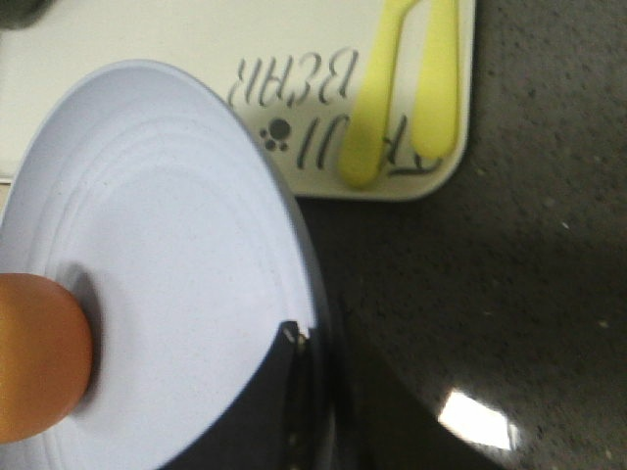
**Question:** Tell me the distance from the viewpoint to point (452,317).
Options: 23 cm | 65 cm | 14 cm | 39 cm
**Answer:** 23 cm

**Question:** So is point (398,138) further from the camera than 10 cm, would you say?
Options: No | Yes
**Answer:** Yes

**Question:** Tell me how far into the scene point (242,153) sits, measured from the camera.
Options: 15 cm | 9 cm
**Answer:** 15 cm

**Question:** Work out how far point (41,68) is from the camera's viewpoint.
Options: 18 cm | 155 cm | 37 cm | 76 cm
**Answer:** 37 cm

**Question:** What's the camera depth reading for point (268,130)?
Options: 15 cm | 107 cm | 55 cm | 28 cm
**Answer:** 28 cm

